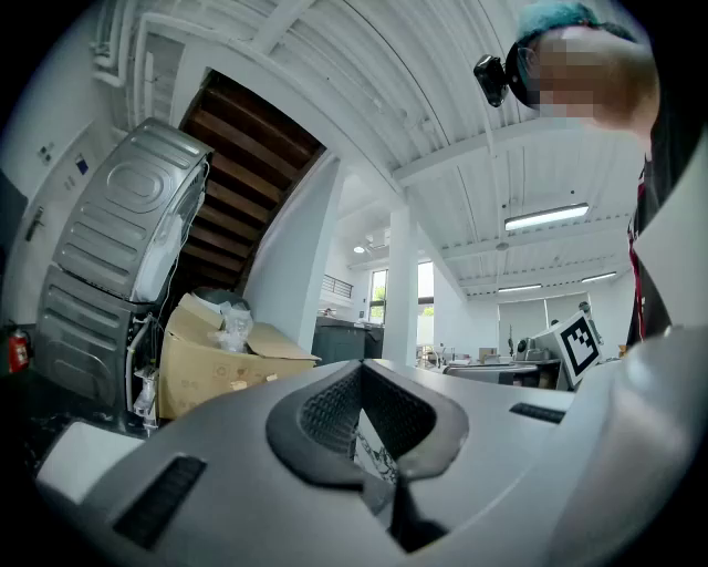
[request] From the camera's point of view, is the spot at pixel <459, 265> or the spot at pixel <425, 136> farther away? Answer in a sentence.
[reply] The spot at pixel <459, 265> sits farther back.
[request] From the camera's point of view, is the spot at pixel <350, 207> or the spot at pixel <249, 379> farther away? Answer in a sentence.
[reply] The spot at pixel <350, 207> sits farther back.
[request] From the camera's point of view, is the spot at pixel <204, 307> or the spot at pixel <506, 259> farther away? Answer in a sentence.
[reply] The spot at pixel <506, 259> sits farther back.
